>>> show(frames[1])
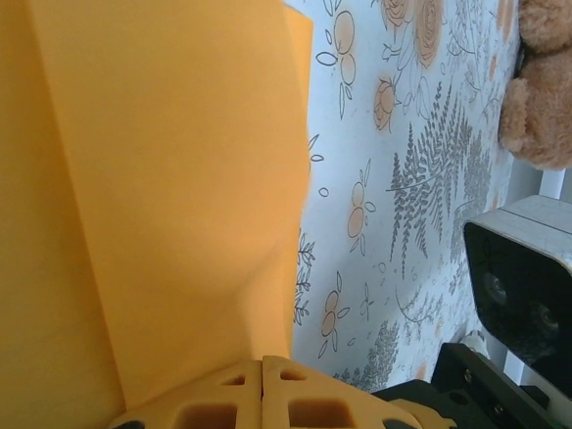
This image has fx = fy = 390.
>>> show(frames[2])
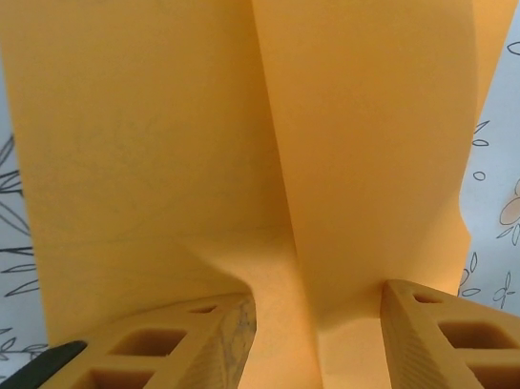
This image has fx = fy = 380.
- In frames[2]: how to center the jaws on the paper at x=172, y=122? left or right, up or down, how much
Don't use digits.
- left: two centimetres, up: five centimetres
